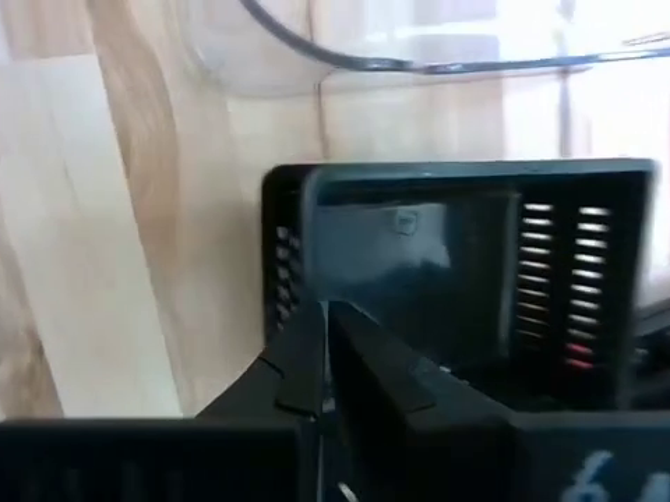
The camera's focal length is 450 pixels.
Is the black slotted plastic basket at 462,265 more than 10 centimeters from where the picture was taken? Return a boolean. True
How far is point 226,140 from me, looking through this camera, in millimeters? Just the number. 176
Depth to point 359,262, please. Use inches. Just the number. 8
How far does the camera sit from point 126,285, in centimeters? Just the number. 17
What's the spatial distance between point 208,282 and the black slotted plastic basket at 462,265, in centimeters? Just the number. 12
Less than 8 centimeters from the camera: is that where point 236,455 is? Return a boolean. True
